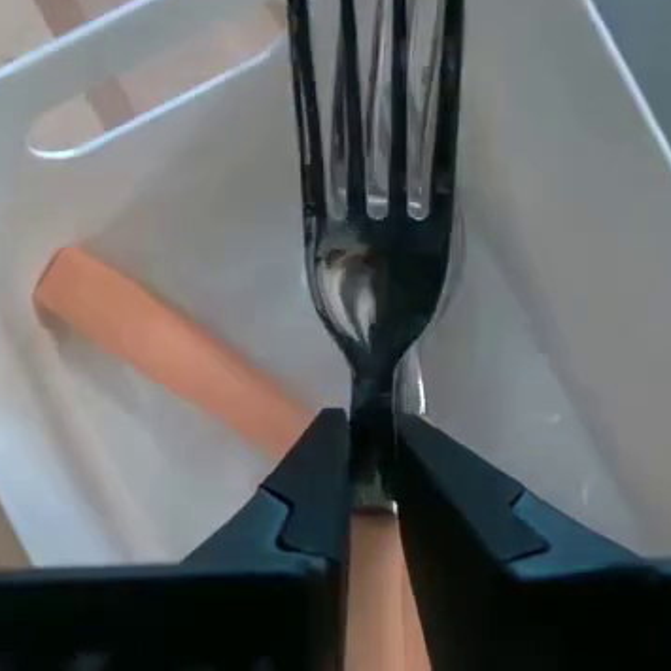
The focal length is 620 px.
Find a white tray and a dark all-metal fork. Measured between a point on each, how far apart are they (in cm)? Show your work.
White tray: at (611, 384), depth: about 15.5 cm
Dark all-metal fork: at (377, 233), depth: about 10.1 cm
Gap in the image plane: about 7.0 cm
Depth gap = 15.5 - 10.1 = 5.4 cm
Straight-line distance = sqrt(gap in the image plane^2 + depth gap^2) = sqrt(7.0^2 + 5.4^2) = 8.8 cm
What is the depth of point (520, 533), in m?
0.06
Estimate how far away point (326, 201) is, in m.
0.10
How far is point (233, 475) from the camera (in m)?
0.17
